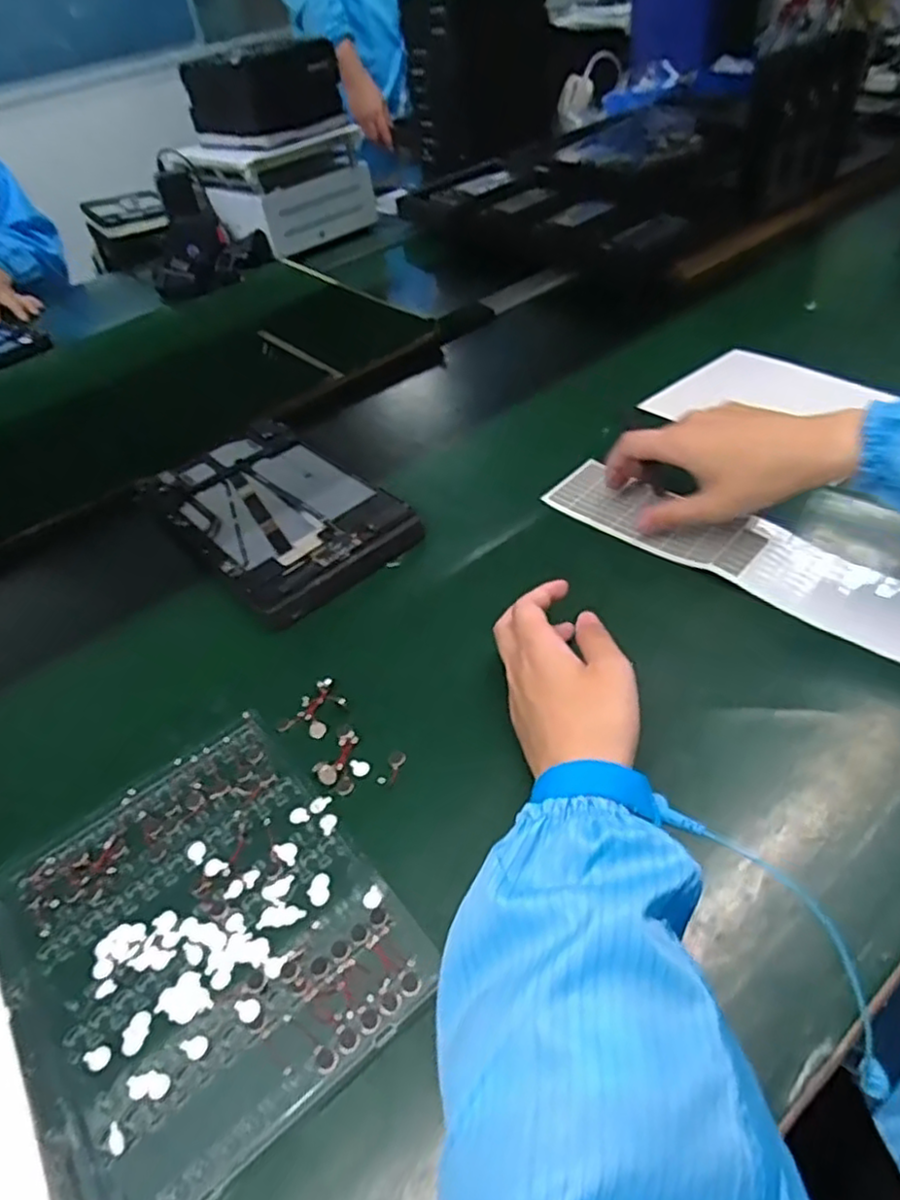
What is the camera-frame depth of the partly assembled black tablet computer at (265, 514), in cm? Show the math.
Edges: (141, 486), (424, 536)
Actual span across the view: about 25.4 cm
Apparent span = sqrt((424 - 141)^2 + (536 - 486)^2) = 287 px
Focal length: about 680 px
Depth = focal length * actual span / apparent span = 680 * 25.4 / 287 = 60.2 cm
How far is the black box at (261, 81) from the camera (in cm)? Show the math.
Edges: (189, 103), (339, 75)
Actual span across the view: about 23.8 cm
Apparent span = sqrt((339 - 189)^2 + (103 - 75)^2) = 153 px
Depth = focal length * actual span / apparent span = 680 * 23.8 / 153 = 105.8 cm
